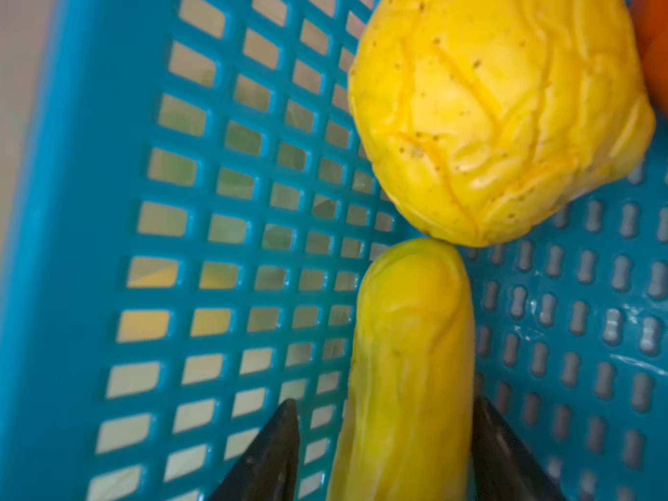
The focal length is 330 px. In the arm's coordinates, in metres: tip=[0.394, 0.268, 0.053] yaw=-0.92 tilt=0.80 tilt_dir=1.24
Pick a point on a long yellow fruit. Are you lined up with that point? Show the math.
Long yellow fruit: pixel (411, 381)
Spot straight below the gripper: (379, 415)
Offset right in the picture ≈ 0.018 m
Offset up in the picture ≈ 0.015 m
Picture right, in the arm's axes = (cos(yaw), sin(yaw)) = (cos(-0.92), sin(-0.92)) = (0.606, -0.796)
Picture up, in the arm's axes = (-sin(yaw), cos(yaw)) = (0.796, 0.606)
Move = offset right × picture right + offset up × picture up = 0.018 × (0.606, -0.796) + 0.015 × (0.796, 0.606) = (0.023, -0.005) m
New position = tip + move = (0.394, 0.268) + (0.023, -0.005) = (0.417, 0.263) m
Length of the move = √(0.023² + (-0.005)²) = 0.024 m
Lined up (within 0.02 m)? 0.024 ≥ 0.02, so no
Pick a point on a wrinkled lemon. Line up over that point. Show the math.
Wrinkled lemon: pixel (492, 103)
Spot straight below the gripper: (379, 415)
Offset right in the picture ≈ 0.041 m
Offset up in the picture ≈ 0.066 m
Picture right, in the arm's axes = (cos(yaw), sin(yaw)) = (cos(-0.92), sin(-0.92)) = (0.606, -0.796)
Picture up, in the arm's axes = (-sin(yaw), cos(yaw)) = (0.796, 0.606)
Move = offset right × picture right + offset up × picture up = 0.041 × (0.606, -0.796) + 0.066 × (0.796, 0.606) = (0.077, 0.007) m
New position = tip + move = (0.394, 0.268) + (0.077, 0.007) = (0.471, 0.275) m
Length of the move = √(0.077² + 0.007²) = 0.077 m
Lined up to begin with (within 0.02 m)? 0.077 ≥ 0.02, so no
